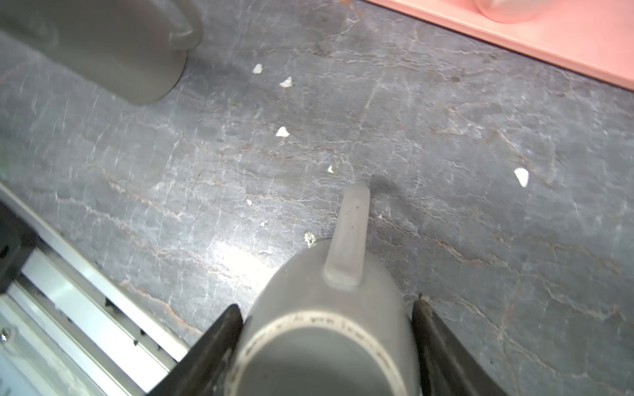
Question: If this photo were flipped top-to-bottom, on which side would the pink tray at (580, 36) appear, left or right?
[A] left
[B] right
Answer: B

Question: To put the mug at (115, 40) dead centre, is aiming the camera a bit more to the left the correct fix?
[A] yes
[B] no
Answer: A

Question: If horizontal pixel positions are counted from the image's left edge, is the mug at (115, 40)'s value smaller or larger than the gripper's?
[A] smaller
[B] larger
Answer: A

